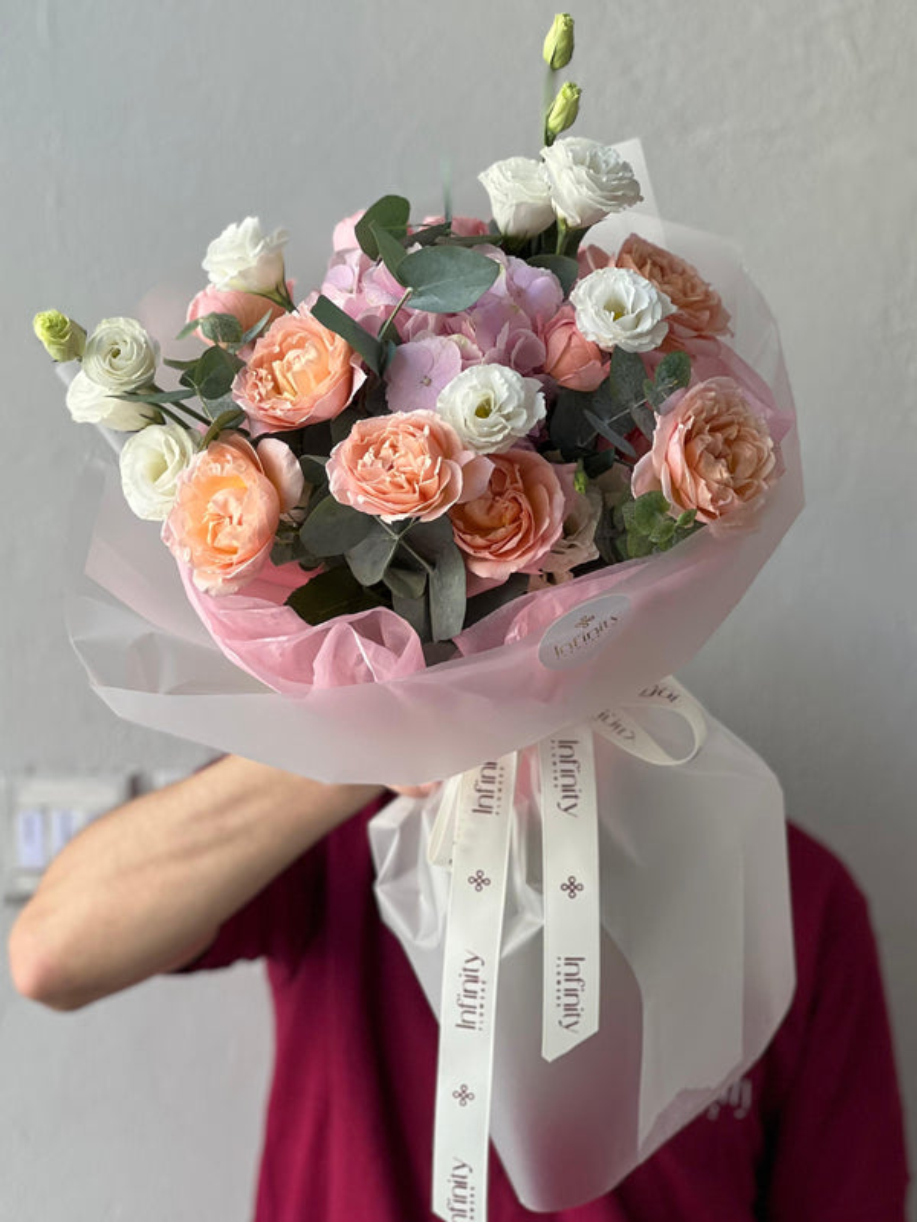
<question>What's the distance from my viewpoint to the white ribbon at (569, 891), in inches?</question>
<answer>approx. 37.1 in</answer>
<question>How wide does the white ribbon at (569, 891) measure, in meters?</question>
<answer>approx. 0.029 m</answer>
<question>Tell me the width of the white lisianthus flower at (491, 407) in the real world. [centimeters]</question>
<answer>approx. 5.1 cm</answer>
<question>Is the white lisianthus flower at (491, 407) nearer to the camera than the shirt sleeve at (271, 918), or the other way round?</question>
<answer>the white lisianthus flower</answer>
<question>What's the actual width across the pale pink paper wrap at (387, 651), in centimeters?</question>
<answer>approx. 37.3 cm</answer>
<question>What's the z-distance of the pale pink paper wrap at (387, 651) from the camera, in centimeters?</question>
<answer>approx. 85.4 cm</answer>
